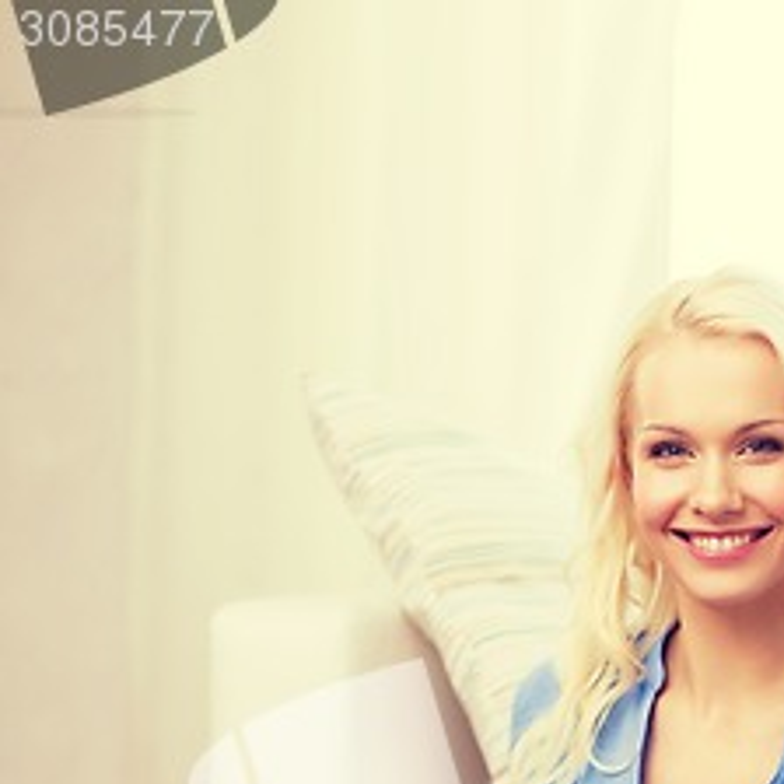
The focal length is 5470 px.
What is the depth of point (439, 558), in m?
4.156
